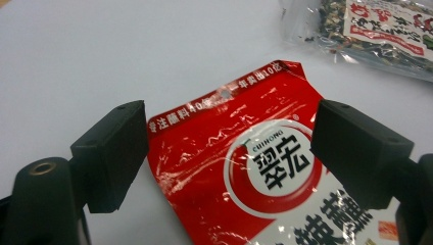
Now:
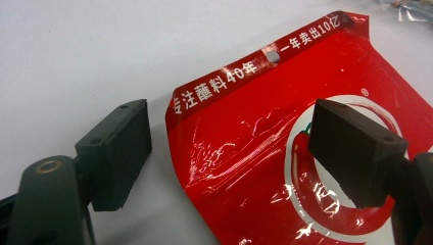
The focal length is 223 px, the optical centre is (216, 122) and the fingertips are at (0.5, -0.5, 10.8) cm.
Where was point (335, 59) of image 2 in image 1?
[275, 94]
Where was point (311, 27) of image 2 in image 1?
[257, 72]
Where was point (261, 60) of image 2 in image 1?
[216, 97]
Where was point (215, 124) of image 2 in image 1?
[180, 139]
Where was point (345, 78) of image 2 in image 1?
[282, 107]
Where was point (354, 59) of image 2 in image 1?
[291, 94]
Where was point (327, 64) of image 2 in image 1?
[268, 98]
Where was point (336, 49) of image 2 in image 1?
[277, 86]
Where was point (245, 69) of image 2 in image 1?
[203, 103]
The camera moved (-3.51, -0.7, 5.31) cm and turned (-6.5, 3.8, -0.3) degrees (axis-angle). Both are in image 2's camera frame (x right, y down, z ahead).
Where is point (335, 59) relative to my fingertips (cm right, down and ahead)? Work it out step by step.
Same point in image 1: (275, 94)
Lens distortion: small
With the camera's turn undone = (275, 94) rotated by (6.5, -3.8, 0.3) degrees = (261, 69)
Disparity in x = 261 - 335 = -74 px
Pixels from centre = 261 - 216 = 45 px
Depth = (focal length * move right - pixels from centre * move ahead) / disparity = (223 * (-3.51) - 45 * 5.31) / (-74) = (-782.73 - 238.95) / (-74) = -1021.68 / (-74) = 13.8 cm
Right of the camera = (x - centre x) * depth / focal length = (335 - 216) * 13.8 / 223 = 7.4 cm
Down from the camera = (y - centre y) * depth / focal length = (59 - 122) * 13.8 / 223 = -3.9 cm
Offset = (right, down, depth) - fingertips = (7.4, -3.9, 13.8) - (0.5, -0.5, 10.8) = (6.9, -3.4, 3.0) cm
If I closed now, would that point be between the fingertips? no
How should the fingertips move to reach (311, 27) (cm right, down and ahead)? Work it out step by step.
Same point in image 1: (257, 72)
Lens distortion: small
With the camera's turn undone = (257, 72) rotated by (6.5, -3.8, 0.3) degrees = (243, 45)
Disparity in x = 243 - 311 = -68 px
Pixels from centre = 243 - 216 = 27 px
Depth = (focal length * move right - pixels from centre * move ahead) / disparity = (223 * (-3.51) - 27 * 5.31) / (-68) = (-782.73 - 143.37) / (-68) = -926.1 / (-68) = 13.6 cm
Right of the camera: about 5.9 cm
Down from the camera: about -5.9 cm
Offset = (right, down, depth) - fingertips = (5.9, -5.9, 13.6) - (0.5, -0.5, 10.8) = (5.4, -5.4, 2.8) cm
If I closed now, would that point be between the fingertips? no
